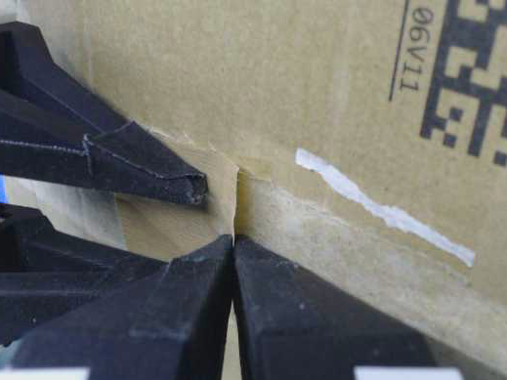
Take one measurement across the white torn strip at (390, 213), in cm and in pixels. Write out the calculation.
True size ≈ 4.5 cm
Edges: (295, 155), (473, 264)
Size in pixels = √((473 − 295)² + (264 − 155)²) = 209 px
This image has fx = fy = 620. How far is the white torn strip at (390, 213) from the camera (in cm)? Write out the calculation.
Depth = focal length × true size ÷ size in pixels = 620 × 4.5 ÷ 209 = 13.3 cm
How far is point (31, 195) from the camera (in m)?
0.26
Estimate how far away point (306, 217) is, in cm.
14.4
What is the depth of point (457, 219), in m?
0.12
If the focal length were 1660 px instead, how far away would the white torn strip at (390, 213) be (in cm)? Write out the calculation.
Depth = focal length × true size ÷ size in pixels = 1660 × 4.5 ÷ 209 = 35.7 cm
